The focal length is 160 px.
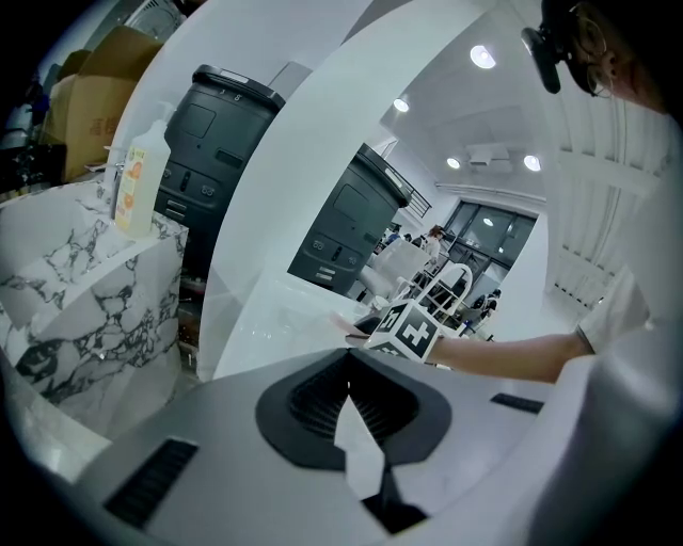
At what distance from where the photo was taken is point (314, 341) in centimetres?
34.8

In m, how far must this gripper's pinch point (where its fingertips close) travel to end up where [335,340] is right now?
0.306

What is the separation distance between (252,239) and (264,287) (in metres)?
0.138

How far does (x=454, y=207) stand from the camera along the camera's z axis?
607.6 cm

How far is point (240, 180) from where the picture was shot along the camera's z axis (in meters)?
0.318

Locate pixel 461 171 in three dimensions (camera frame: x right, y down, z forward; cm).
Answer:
(434.4, -371.7, 463.9)

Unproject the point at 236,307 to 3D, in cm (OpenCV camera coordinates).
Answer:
(-35.0, 11.9, 46.2)

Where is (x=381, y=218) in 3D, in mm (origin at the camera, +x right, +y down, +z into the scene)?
(203, -290, 843)

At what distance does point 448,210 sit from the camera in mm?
6291

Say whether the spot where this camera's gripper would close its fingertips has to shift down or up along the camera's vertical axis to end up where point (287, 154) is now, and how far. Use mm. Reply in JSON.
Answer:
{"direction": "up", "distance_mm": 328}

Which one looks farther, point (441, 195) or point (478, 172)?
point (441, 195)

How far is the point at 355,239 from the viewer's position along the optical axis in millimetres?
839

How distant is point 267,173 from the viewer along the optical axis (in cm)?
32.8

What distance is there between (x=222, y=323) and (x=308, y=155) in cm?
59.0

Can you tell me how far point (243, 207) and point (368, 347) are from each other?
41.3 centimetres

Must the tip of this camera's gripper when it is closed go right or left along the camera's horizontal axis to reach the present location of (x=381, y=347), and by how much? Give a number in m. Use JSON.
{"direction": "right", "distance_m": 0.043}

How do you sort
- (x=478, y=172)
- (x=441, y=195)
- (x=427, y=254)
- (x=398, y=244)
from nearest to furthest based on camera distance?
(x=427, y=254) < (x=398, y=244) < (x=478, y=172) < (x=441, y=195)

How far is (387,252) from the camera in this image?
162.5 centimetres

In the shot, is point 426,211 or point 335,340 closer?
point 335,340

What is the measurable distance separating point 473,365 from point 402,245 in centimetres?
148.8

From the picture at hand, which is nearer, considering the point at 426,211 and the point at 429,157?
the point at 429,157

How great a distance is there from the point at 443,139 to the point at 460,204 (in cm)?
309.5

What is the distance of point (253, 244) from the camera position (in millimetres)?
395

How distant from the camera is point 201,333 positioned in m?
0.467

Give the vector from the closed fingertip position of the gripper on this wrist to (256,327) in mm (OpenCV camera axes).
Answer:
(-162, 47, 146)

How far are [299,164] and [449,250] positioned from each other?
6972mm

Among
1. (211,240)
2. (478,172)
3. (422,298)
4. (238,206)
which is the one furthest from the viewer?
(478,172)
